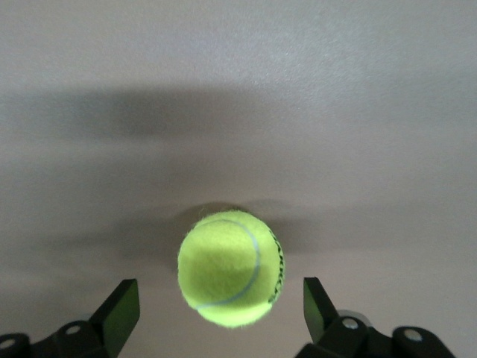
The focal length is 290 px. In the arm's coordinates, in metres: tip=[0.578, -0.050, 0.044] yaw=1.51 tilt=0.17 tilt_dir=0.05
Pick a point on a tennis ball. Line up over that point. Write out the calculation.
Tennis ball: at (231, 262)
Spot straight below the gripper: (221, 285)
Offset right in the picture ≈ 0.006 m
Offset up in the picture ≈ 0.019 m
Picture right, in the arm's axes = (cos(yaw), sin(yaw)) = (cos(1.51), sin(1.51)) = (0.061, 0.998)
Picture up, in the arm's axes = (-sin(yaw), cos(yaw)) = (-0.998, 0.061)
Move = offset right · picture right + offset up · picture up = 0.006 · (0.061, 0.998) + 0.019 · (-0.998, 0.061) = (-0.019, 0.007) m
New position = tip + move = (0.578, -0.050) + (-0.019, 0.007) = (0.559, -0.043) m
Distance to move = √((-0.019)² + 0.007²) = 0.02025 m
Lined up to begin with (within 0.02 m)? 0.02025 ≥ 0.02, so no
